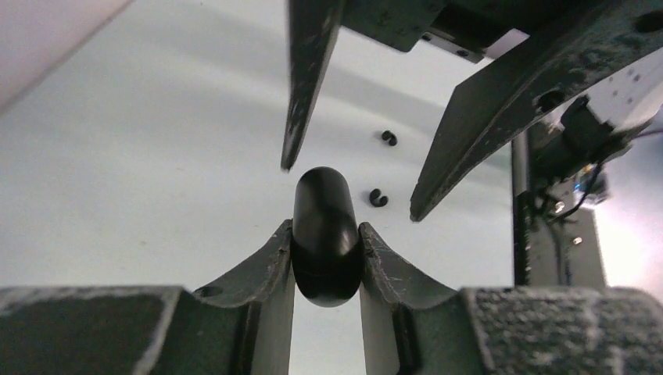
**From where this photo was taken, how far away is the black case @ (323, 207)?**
The black case @ (323, 207) sits about 12.1 cm away.

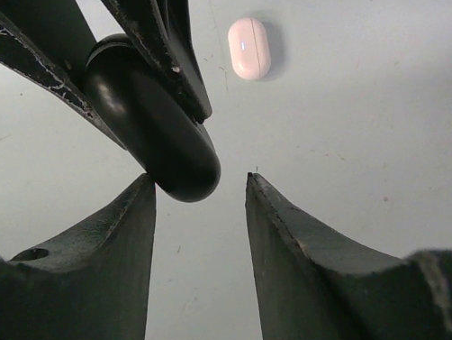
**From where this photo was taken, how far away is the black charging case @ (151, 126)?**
The black charging case @ (151, 126) sits about 12.5 cm away.

